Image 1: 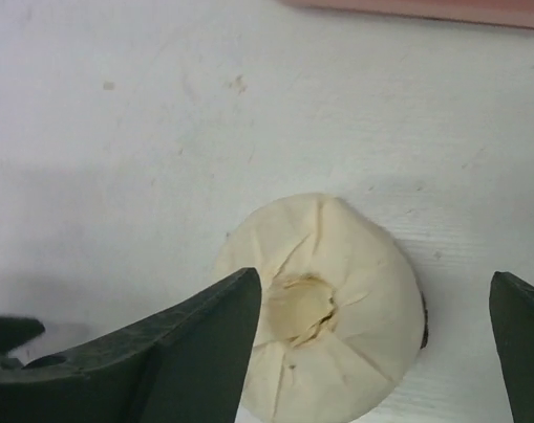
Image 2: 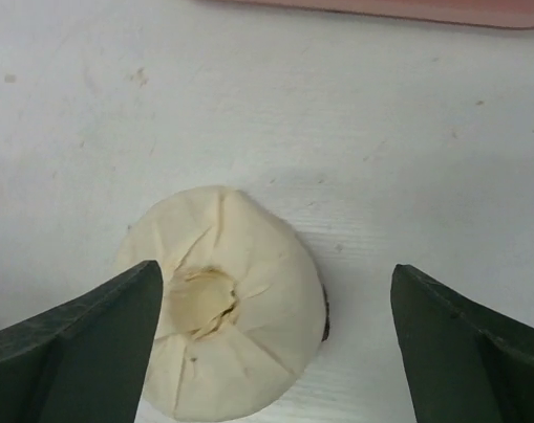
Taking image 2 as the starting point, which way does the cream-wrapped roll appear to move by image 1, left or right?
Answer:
right
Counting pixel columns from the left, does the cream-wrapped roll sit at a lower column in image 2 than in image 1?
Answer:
yes
